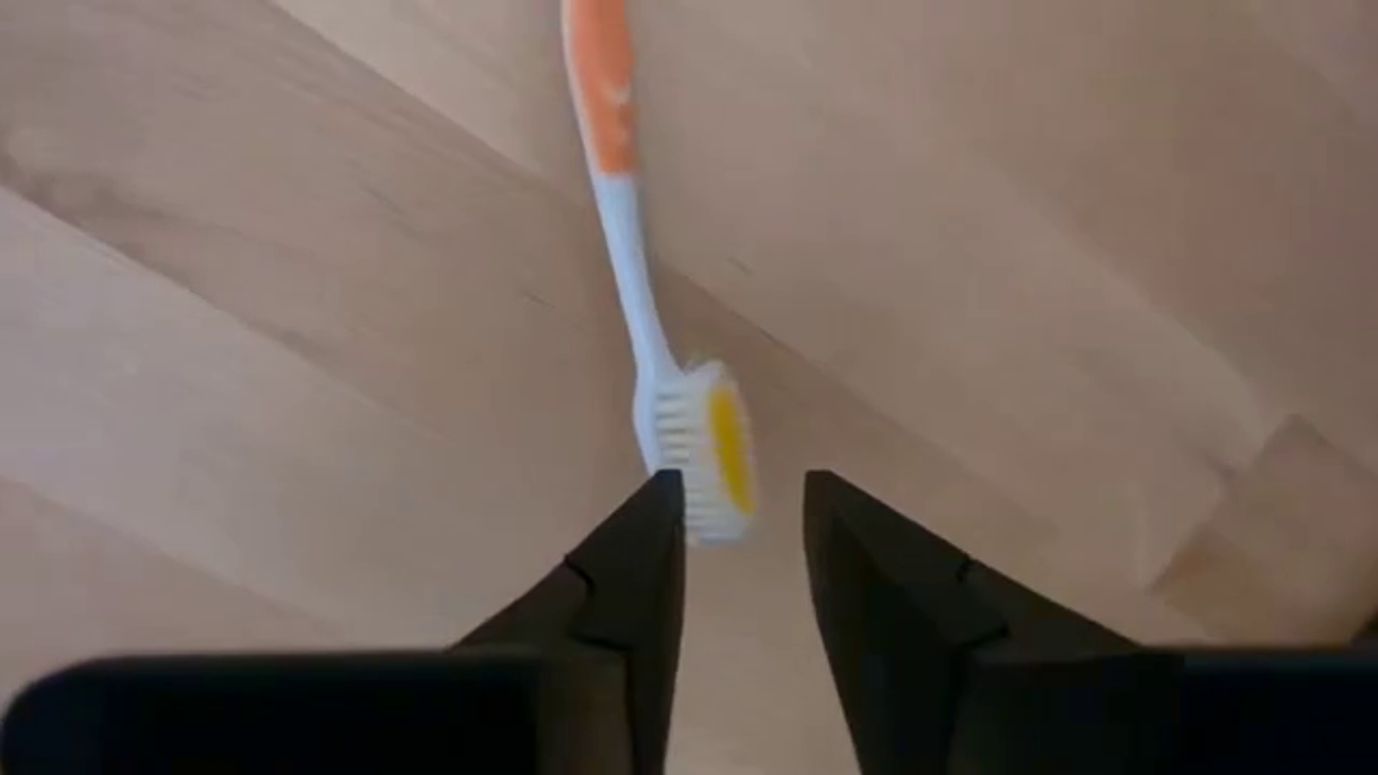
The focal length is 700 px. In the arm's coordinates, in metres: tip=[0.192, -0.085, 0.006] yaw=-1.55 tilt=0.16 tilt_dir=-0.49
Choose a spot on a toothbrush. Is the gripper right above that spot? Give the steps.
Toothbrush: at (692, 427)
Going straight down, the gripper lands at: (740, 473)
Offset right in the image ≈ -0.008 m
Offset up in the image ≈ 0.008 m
Image right, in the arm's axes = (cos(yaw), sin(yaw)) = (cos(-1.55), sin(-1.55)) = (0.021, -1.000)
Image up, in the arm's axes = (-sin(yaw), cos(yaw)) = (1.000, 0.021)
Move = offset right × image right + offset up × image up = -0.008 × (0.021, -1.000) + 0.008 × (1.000, 0.021) = (0.008, 0.008) m
Target = tip + move = (0.192, -0.085) + (0.008, 0.008) = (0.200, -0.077) m
Length of the move = √(0.008² + 0.008²) = 0.011 m
Lined up (within 0.02 m)? 0.011 < 0.02, so yes
